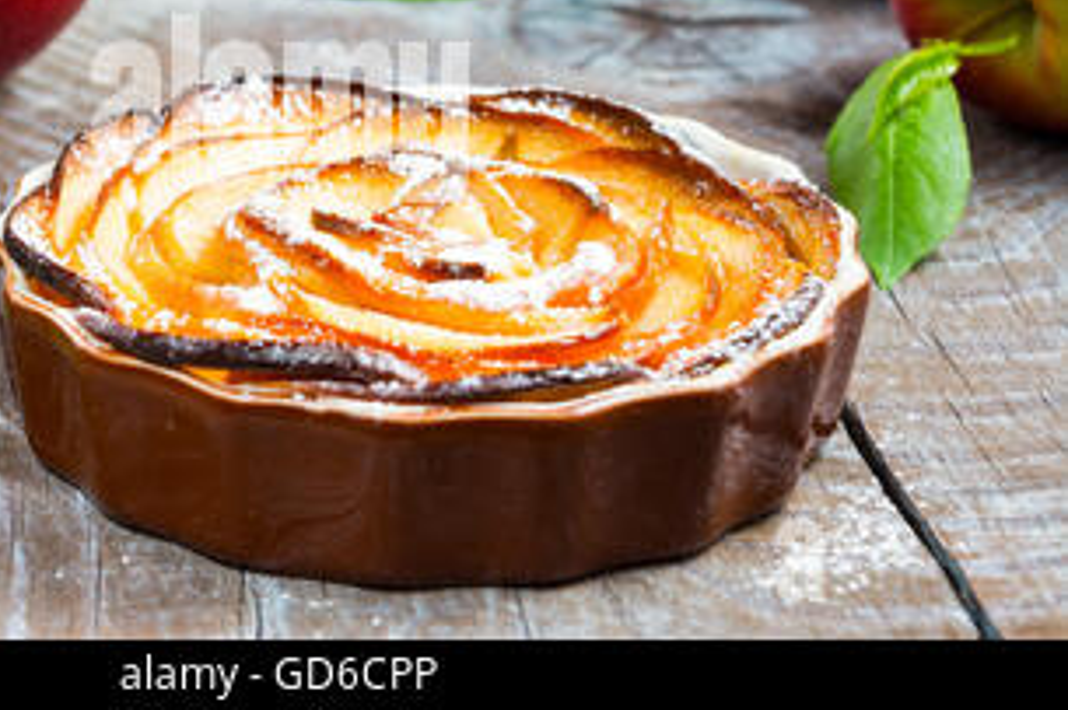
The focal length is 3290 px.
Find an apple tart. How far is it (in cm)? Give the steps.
Pixel: (425, 327)
Opposite edges: (5, 313), (852, 348)
Apparent size = sqrt((852 - 5)**2 + (348 - 313)**2) = 848 px
True size ~ 12.0 cm
Depth = focal length * true size / apparent size = 3290 * 12.0 / 848 = 46.6 cm
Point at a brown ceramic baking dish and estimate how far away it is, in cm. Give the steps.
Pixel: (442, 445)
Opposite edges: (29, 438), (828, 431)
Apparent size = sqrt((828 - 29)**2 + (438 - 431)**2) = 799 px
True size ~ 10.9 cm
Depth = focal length * true size / apparent size = 3290 * 10.9 / 799 = 44.9 cm
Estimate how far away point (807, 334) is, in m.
0.458
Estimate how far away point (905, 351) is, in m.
0.518
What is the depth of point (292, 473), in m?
0.446
